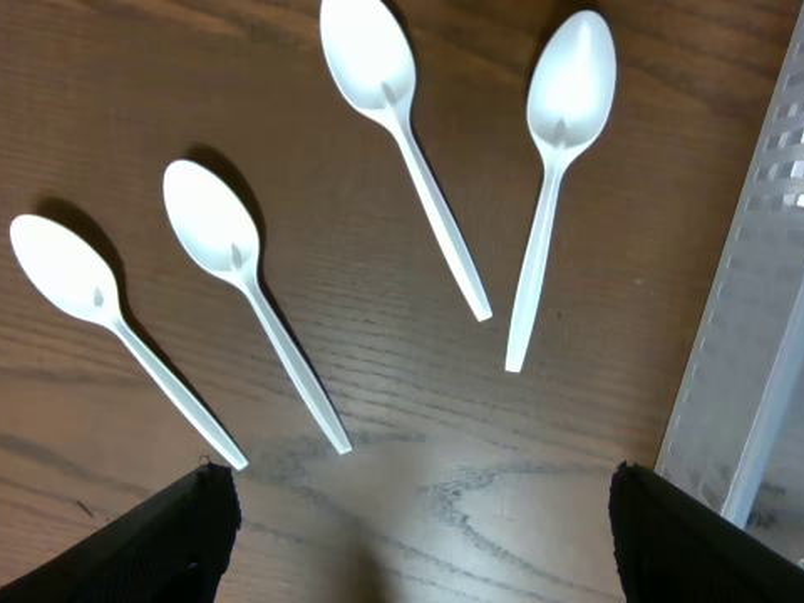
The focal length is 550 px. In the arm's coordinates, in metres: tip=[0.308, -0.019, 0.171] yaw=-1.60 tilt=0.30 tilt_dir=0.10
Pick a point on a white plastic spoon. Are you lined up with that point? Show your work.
White plastic spoon: at (67, 270)
Going straight down, the gripper lands at: (429, 314)
Gap right in the image ≈ -0.183 m
Gap up in the image ≈ 0.021 m
Image right, in the arm's axes = (cos(yaw), sin(yaw)) = (cos(-1.60), sin(-1.60)) = (-0.029, -1.000)
Image up, in the arm's axes = (-sin(yaw), cos(yaw)) = (1.000, -0.029)
Move = gap right × image right + gap up × image up = -0.183 × (-0.029, -1.000) + 0.021 × (1.000, -0.029) = (0.026, 0.182) m
New position = tip + move = (0.308, -0.019) + (0.026, 0.182) = (0.334, 0.163) m
Distance to move = √(0.026² + 0.182²) = 0.184 m
Lined up (within 0.02 m)? 0.184 ≥ 0.02, so no
